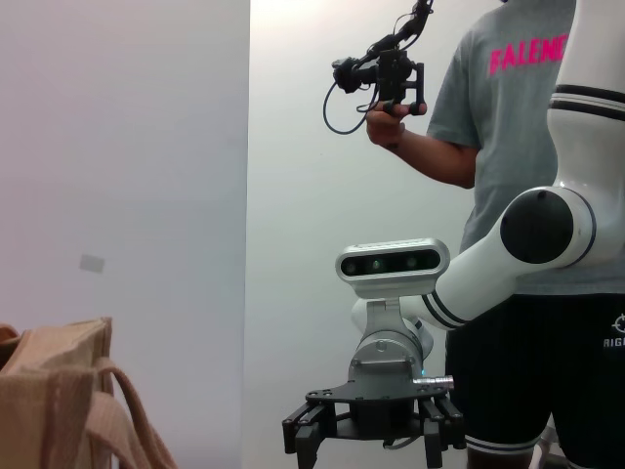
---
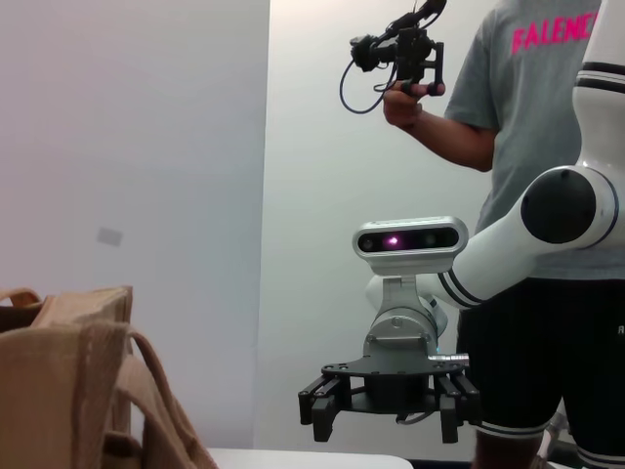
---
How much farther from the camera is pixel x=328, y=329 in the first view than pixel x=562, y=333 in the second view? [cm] 130.8 cm
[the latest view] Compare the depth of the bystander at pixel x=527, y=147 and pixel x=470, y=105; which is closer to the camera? The bystander at pixel x=527, y=147
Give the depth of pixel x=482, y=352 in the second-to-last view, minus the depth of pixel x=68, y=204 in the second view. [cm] 15.2 cm
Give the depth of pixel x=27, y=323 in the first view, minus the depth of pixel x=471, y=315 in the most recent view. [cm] -21.7 cm
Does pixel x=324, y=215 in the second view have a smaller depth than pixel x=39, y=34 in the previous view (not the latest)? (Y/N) N
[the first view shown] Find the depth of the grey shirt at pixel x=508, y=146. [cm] 92.9 cm
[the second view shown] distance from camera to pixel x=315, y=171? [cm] 238.2 cm
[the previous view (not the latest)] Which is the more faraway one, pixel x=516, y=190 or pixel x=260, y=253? Pixel x=260, y=253
